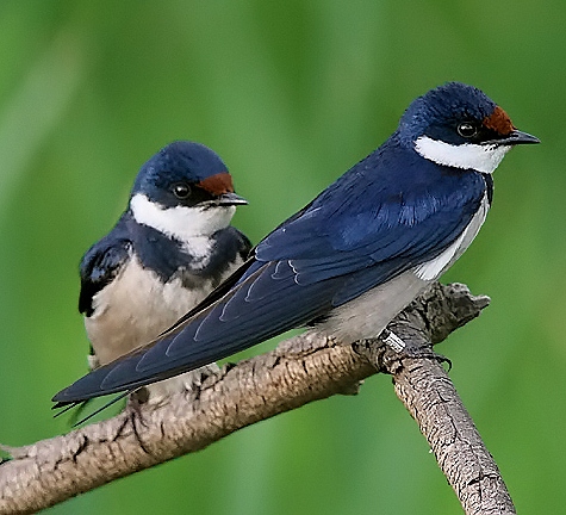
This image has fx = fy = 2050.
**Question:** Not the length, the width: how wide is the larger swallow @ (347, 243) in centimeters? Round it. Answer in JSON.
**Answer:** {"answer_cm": 4}

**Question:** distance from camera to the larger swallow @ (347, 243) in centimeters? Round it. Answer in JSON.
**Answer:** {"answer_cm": 53}

